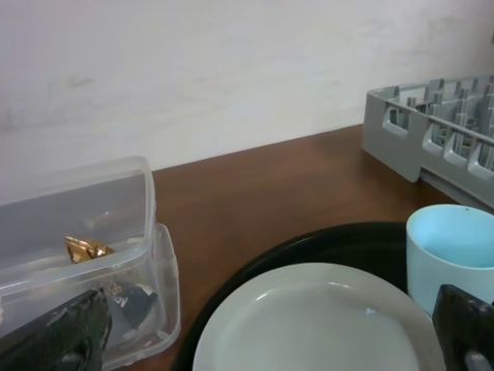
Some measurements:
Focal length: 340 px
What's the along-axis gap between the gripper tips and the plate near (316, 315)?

Projected onto the approach axis, the distance from the fingertips to the plate near (316, 315) comes to 147 millimetres.

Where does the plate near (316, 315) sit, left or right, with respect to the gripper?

With respect to the fingers, the plate near (316, 315) is located on the right.

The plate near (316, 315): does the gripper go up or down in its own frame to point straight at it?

In the end effector's frame, pointing straight at the plate near (316, 315) requires the gripper to move down.

